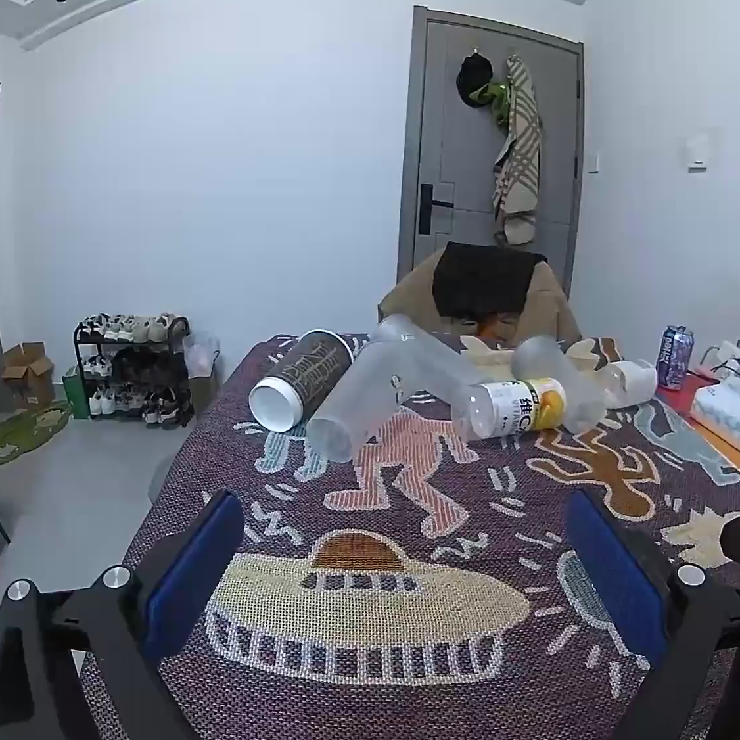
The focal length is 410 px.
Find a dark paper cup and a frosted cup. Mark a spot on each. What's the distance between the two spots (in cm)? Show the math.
Dark paper cup: pixel (298, 383), depth ≈ 43.2 cm
Frosted cup: pixel (378, 380), depth ≈ 44.7 cm
Gap in the image plane ≈ 8.7 cm
Depth gap = 44.7 - 43.2 = 1.5 cm
Straight-line distance = √(gap in the image plane² + depth gap²) = √(8.7² + 1.5²) = 8.8 cm
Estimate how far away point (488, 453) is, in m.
0.427
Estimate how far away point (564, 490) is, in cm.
36.3
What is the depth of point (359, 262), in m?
1.802
